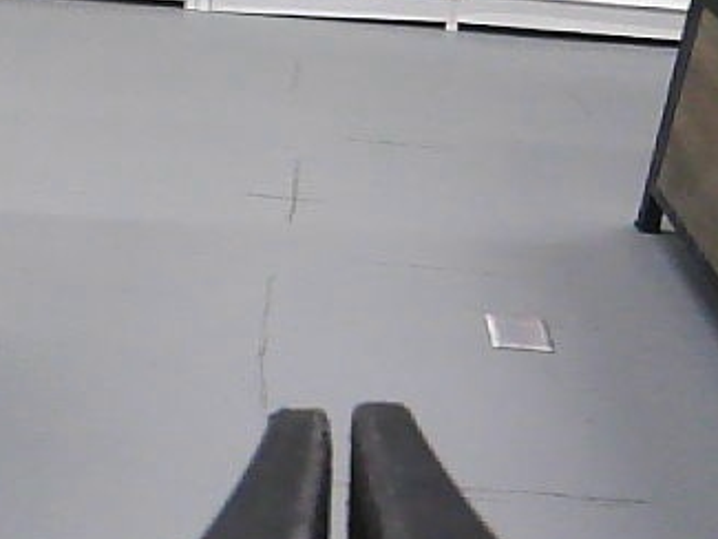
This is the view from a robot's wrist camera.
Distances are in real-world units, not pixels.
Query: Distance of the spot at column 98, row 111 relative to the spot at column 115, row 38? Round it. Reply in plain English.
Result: The 3D distance between the spot at column 115, row 38 and the spot at column 98, row 111 comes to 0.7 meters.
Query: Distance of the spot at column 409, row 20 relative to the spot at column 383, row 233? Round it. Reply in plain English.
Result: The 3D distance between the spot at column 383, row 233 and the spot at column 409, row 20 comes to 1.7 meters.
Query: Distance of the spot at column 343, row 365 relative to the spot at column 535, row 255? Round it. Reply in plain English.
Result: The 3D distance between the spot at column 535, row 255 and the spot at column 343, row 365 comes to 0.6 meters.
